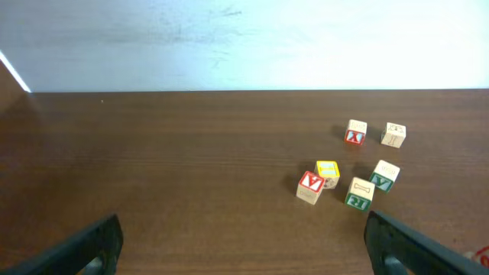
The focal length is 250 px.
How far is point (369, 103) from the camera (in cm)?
54.6
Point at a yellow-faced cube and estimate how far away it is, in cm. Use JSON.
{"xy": [326, 169], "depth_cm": 37.4}
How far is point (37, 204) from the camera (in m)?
0.38
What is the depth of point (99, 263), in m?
0.08
